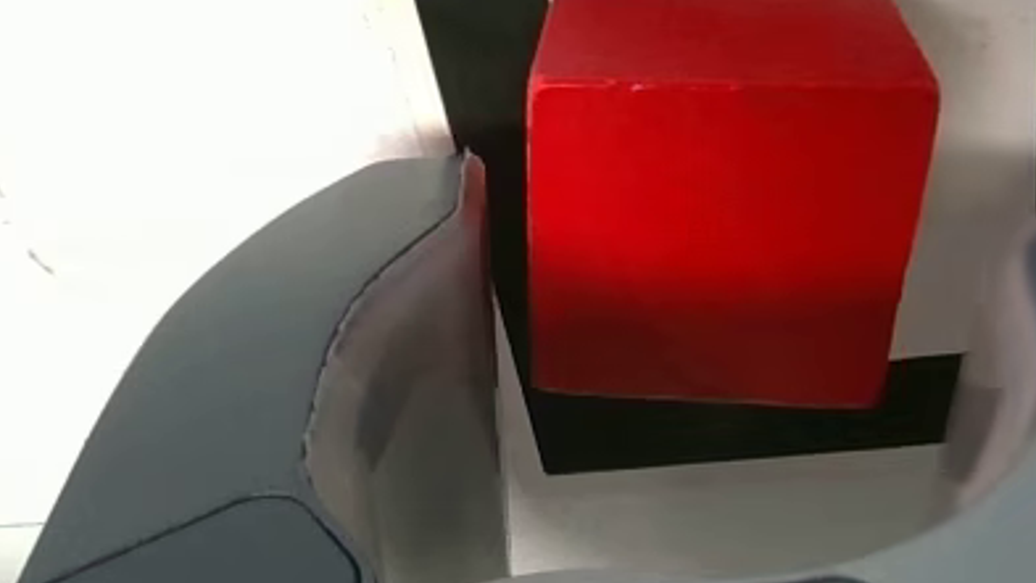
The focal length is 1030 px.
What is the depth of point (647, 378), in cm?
11.7
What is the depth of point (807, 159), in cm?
10.5
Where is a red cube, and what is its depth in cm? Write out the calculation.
Pixel: (734, 117)
Endpoints: (529, 181), (922, 189)
Size in pixels = √((922 − 529)² + (189 − 181)²) = 393 px
True size ≈ 4.0 cm
Depth = focal length × true size / size in pixels = 1030 × 4.0 / 393 = 10.5 cm
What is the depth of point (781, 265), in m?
0.109
